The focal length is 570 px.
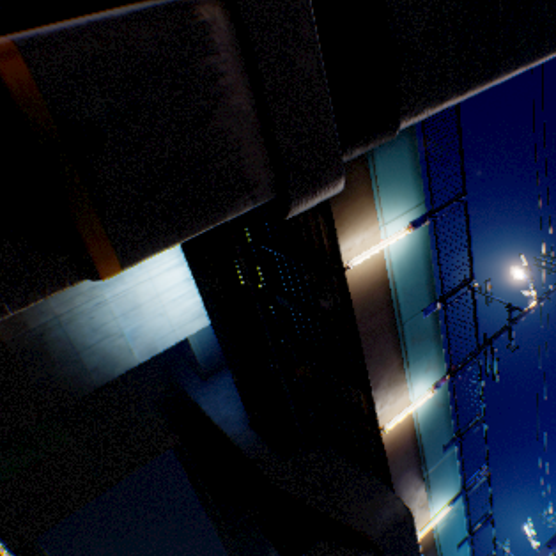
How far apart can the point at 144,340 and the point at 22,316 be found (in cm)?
390

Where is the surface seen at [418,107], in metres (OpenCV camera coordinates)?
(2.83, -3.34, 10.81)

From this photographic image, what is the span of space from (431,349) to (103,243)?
9.32 meters

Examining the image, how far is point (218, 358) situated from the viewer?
72.8 ft

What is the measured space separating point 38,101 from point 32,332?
40.0 feet

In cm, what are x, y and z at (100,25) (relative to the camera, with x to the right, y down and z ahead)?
(-219, -321, 760)

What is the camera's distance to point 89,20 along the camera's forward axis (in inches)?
305

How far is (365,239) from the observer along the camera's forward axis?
12118mm

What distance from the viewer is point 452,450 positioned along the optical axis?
16825 mm

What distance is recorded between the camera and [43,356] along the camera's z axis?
18574mm

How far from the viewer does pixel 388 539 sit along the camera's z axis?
49.0 ft

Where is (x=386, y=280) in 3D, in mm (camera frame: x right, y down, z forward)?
(2607, 73, 12892)

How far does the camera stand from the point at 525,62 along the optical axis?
39.8 ft

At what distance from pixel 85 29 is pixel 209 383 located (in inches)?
634

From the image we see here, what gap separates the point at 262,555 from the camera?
44.3 m

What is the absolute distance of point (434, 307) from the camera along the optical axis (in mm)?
14076
